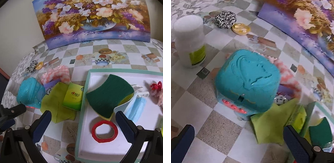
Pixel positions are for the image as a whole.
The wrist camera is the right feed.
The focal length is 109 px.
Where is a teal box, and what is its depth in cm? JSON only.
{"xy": [247, 81], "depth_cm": 13.3}
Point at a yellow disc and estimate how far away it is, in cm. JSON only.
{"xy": [241, 29], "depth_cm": 26.4}
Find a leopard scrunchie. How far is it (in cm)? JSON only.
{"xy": [225, 19], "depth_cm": 24.1}
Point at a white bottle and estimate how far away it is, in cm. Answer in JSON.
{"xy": [190, 42], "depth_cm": 14.8}
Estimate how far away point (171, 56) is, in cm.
21.3
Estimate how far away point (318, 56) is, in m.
0.325
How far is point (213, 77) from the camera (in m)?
0.219
